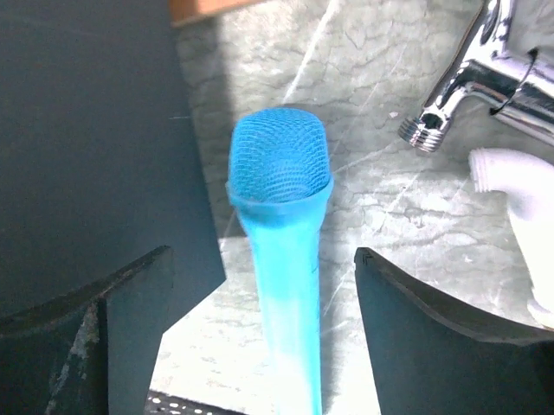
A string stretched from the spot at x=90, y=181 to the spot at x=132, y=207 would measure 21 mm.
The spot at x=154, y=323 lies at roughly 126 mm from the camera.
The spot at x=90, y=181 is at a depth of 134 mm.
